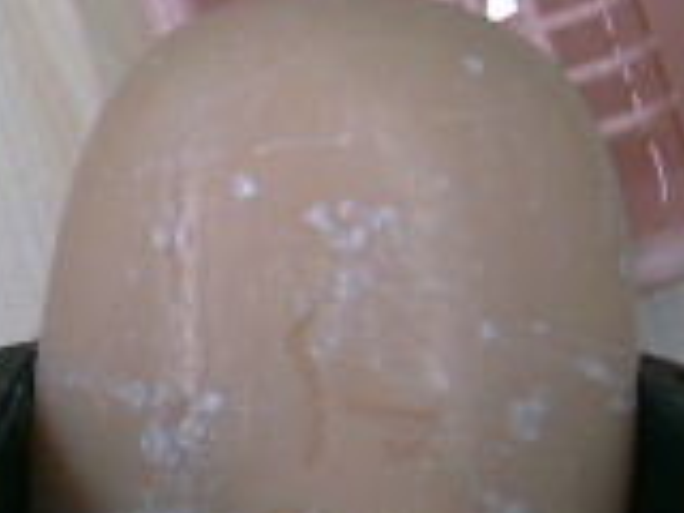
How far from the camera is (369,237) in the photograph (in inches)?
2.91

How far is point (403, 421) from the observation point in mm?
72

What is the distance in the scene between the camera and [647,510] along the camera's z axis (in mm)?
85

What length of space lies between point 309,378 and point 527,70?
0.112 ft

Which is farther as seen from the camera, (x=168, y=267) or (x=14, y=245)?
(x=14, y=245)

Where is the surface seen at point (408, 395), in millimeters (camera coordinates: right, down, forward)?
(5, 11, 72)

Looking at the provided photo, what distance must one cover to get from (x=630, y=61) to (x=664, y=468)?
0.305ft

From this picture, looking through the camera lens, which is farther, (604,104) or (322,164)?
(604,104)

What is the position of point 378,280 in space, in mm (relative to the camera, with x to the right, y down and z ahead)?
(3, 2, 73)

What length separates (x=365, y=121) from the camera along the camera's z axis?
76mm

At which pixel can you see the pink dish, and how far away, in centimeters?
(604, 19), 16.1 centimeters

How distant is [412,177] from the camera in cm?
7.5

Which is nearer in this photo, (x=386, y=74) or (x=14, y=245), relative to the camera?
(x=386, y=74)

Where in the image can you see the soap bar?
(331,446)

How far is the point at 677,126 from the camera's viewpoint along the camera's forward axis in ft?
0.513

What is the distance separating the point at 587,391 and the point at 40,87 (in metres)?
0.125

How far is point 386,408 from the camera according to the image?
0.237 ft

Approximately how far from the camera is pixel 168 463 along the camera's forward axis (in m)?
0.072

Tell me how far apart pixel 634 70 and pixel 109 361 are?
0.377ft
